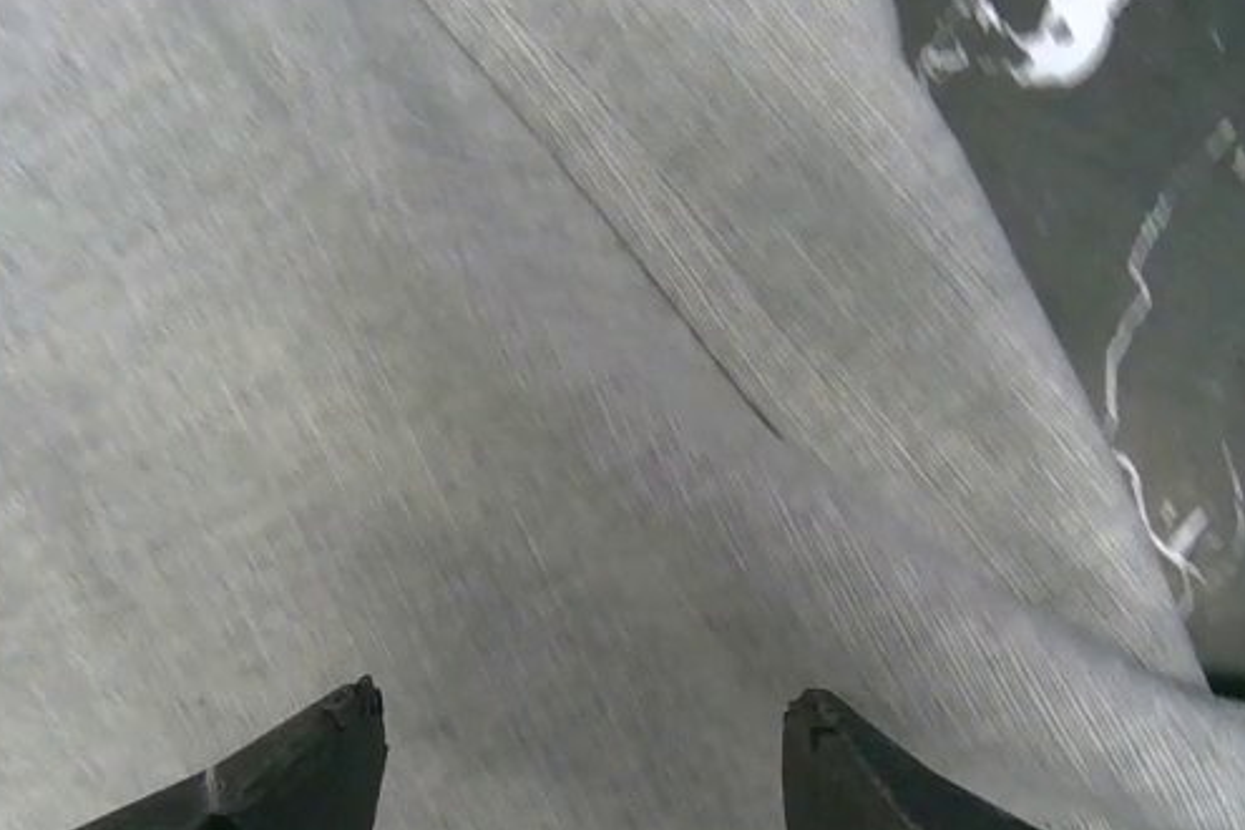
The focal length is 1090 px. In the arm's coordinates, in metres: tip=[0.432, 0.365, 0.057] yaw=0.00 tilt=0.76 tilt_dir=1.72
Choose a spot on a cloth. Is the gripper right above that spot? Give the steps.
Cloth: at (225, 338)
Going straight down, the gripper lands at: (609, 660)
Gap right in the image ≈ -0.064 m
Gap up in the image ≈ 0.053 m
Image right, in the arm's axes = (cos(yaw), sin(yaw)) = (cos(0.00), sin(0.00)) = (1.000, 0.000)
Image up, in the arm's axes = (-sin(yaw), cos(yaw)) = (0.000, 1.000)
Move = gap right × image right + gap up × image up = -0.064 × (1.000, 0.000) + 0.053 × (0.000, 1.000) = (-0.064, 0.053) m
Goal = tip + move = (0.432, 0.365) + (-0.064, 0.053) = (0.368, 0.418) m
Length of the move = √((-0.064)² + 0.053²) = 0.083 m
Lined up (within 0.02 m)? 0.083 ≥ 0.02, so no
